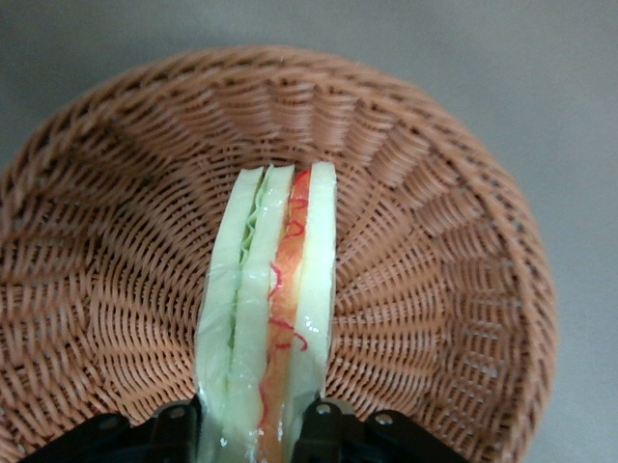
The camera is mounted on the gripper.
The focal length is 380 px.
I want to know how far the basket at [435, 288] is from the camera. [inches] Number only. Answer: 8.6
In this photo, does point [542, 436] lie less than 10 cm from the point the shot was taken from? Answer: nope
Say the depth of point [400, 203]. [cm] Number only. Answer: 21.3
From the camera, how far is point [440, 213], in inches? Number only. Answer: 7.8
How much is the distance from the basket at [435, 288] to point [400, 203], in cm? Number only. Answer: 5.5
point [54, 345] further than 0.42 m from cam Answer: nope
